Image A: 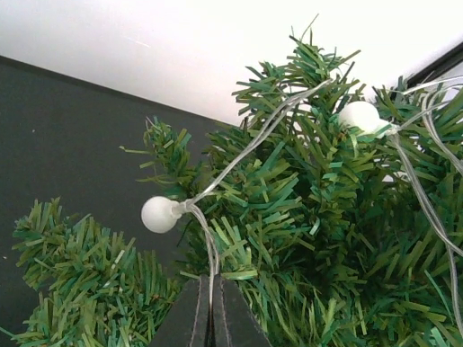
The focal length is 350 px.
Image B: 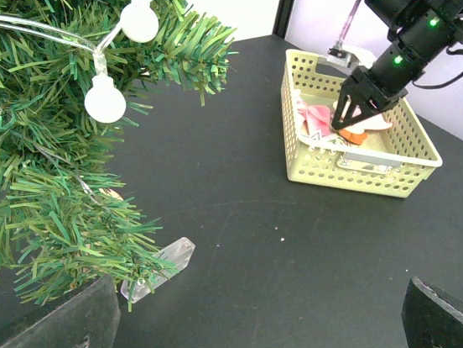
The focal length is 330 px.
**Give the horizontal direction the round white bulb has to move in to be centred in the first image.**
left

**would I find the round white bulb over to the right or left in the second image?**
left

